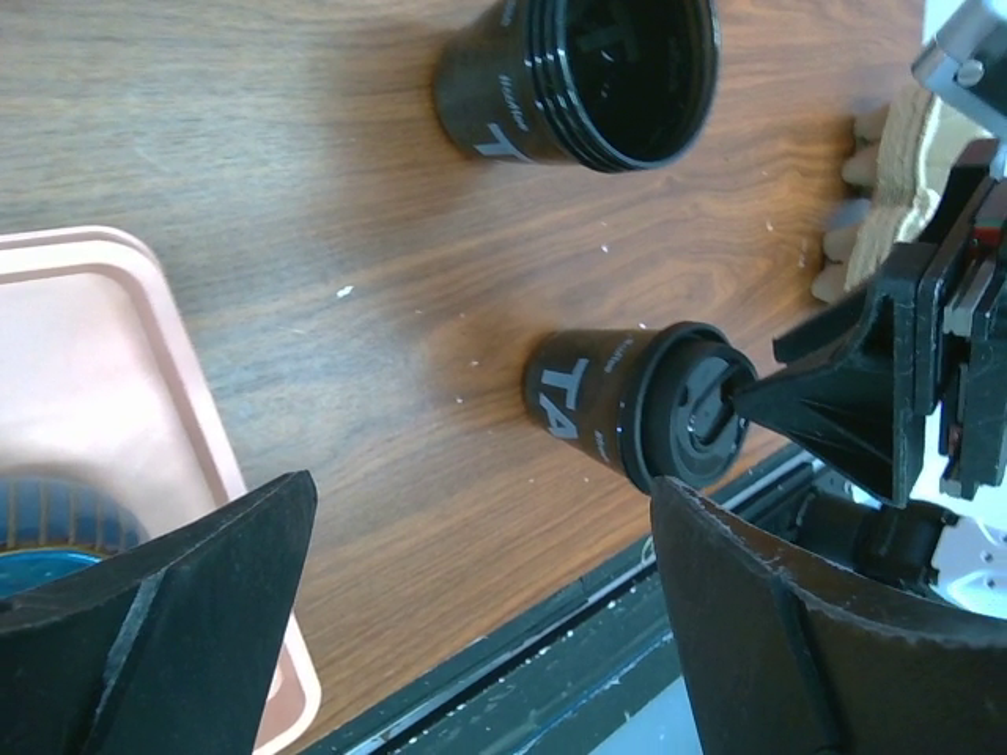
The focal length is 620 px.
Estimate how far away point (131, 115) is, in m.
0.227
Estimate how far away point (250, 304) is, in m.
0.265
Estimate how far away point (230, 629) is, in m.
0.102
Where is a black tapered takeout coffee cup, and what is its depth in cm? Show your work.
Location: (603, 85)
Endpoints: (435, 86), (715, 86)
Span in pixels = 715 - 435 = 280 px
Actual span ≈ 12.7 cm
Distance from the camera = focal length · actual span / span in pixels = 620 · 12.7 / 280 = 28.1 cm
